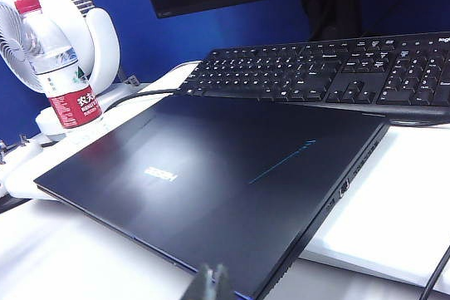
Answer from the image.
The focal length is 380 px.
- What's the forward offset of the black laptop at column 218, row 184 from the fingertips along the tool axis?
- Approx. 21 cm.
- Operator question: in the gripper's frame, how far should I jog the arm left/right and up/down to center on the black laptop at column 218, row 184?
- 2 cm left, 16 cm down.
